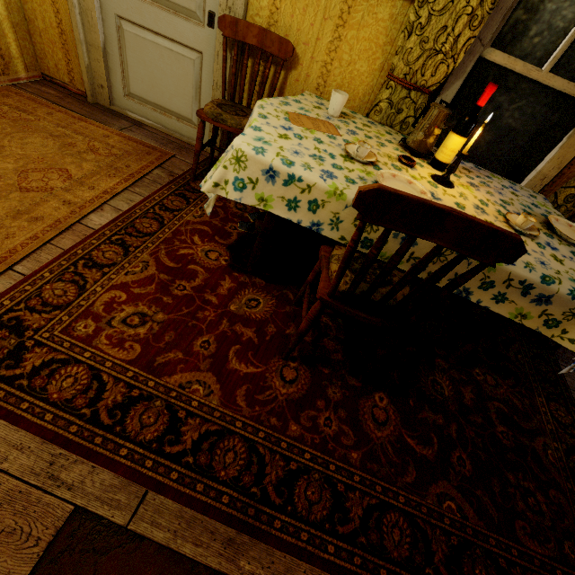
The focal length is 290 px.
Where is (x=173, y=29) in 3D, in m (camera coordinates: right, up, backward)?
(-0.93, 2.12, -2.36)

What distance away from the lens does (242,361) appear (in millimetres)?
1551

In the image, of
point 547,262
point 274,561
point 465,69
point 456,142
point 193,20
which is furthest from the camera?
point 193,20

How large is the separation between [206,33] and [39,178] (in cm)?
170

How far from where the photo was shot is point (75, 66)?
276 cm

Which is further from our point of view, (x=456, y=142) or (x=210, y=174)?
(x=456, y=142)

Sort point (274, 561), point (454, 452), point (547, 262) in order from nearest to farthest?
point (274, 561), point (547, 262), point (454, 452)

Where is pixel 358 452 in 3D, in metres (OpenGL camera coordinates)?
(0.35, -0.81, -1.41)

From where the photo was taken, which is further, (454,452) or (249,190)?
(454,452)

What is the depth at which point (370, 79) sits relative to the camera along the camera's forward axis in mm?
2141

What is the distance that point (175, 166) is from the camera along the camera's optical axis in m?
2.60

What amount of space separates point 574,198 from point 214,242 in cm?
263

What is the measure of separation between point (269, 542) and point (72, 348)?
120 cm

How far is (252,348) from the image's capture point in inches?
63.8

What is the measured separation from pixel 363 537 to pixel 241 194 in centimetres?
160

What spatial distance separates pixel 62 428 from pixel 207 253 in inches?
47.7

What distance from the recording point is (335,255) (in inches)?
55.0

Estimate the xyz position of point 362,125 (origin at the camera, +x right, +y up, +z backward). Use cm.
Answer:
(52, 113, -200)

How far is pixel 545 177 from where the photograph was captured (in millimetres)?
2184

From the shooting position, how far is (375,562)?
1.15 m

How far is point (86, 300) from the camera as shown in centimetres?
153

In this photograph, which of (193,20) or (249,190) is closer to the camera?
(249,190)

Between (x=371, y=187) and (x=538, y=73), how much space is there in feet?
6.71
